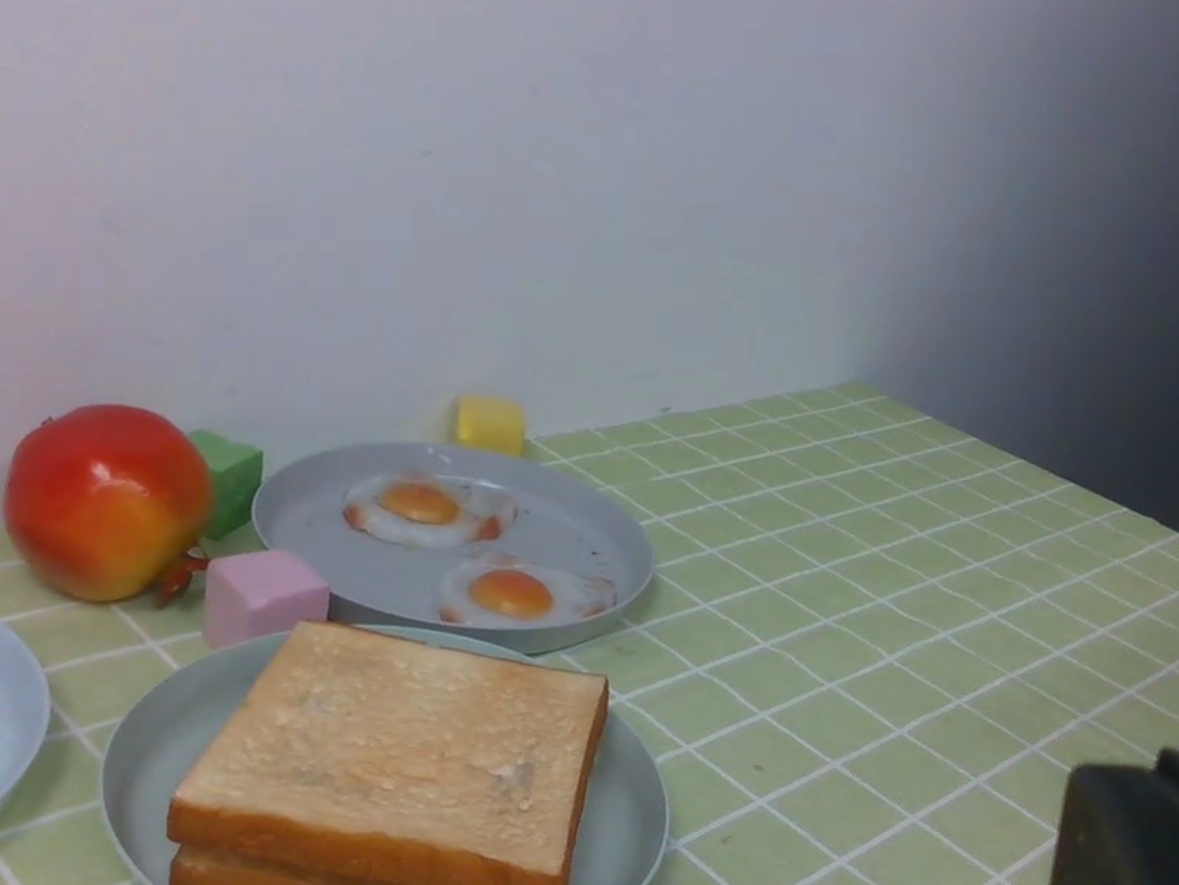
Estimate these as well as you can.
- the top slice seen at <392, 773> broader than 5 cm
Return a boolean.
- true
